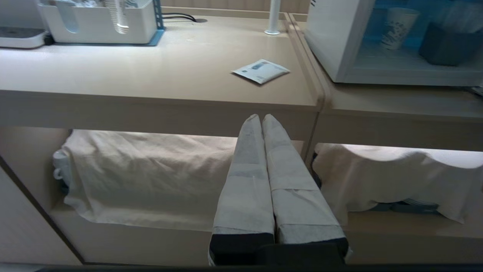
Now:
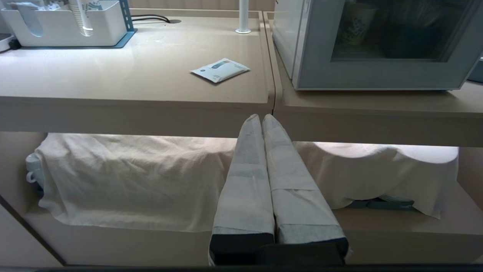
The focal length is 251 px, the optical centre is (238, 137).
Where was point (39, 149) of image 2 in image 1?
[66, 145]
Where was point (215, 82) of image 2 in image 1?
[260, 84]
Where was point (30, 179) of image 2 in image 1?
[57, 175]
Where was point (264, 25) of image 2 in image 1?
[293, 27]
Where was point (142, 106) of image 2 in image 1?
[189, 105]
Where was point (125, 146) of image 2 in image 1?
[152, 144]
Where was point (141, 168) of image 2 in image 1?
[169, 167]
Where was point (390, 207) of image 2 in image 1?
[413, 211]
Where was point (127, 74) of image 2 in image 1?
[168, 72]
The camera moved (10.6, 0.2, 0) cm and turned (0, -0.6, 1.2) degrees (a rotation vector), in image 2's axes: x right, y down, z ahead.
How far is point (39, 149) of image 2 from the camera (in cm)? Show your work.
Match in image 1: (66, 145)
Lens distortion: small
Without the rotation = (66, 145) rotated by (0, 0.6, -1.2) degrees = (70, 148)
Disparity in x = 70 − 39 = 31 px
Pixels from centre = 70 − 238 = -168 px
Depth = (focal length × move right − pixels from centre × move ahead) / disparity = (251 × 10.6 − (-168) × 0) / 31 = (2660.6 − 0) / 31 = 2660.6 / 31 = 85.8 cm
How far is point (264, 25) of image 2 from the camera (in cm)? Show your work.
Match in image 1: (293, 27)
Lens distortion: small
Without the rotation = (293, 27) rotated by (0, 0.6, -1.2) degrees = (293, 26)
Disparity in x = 293 − 264 = 29 px
Pixels from centre = 293 − 238 = 55 px
Depth = (focal length × move right − pixels from centre × move ahead) / disparity = (251 × 10.6 − 55 × 0) / 29 = (2660.6 − 0) / 29 = 2660.6 / 29 = 91.7 cm
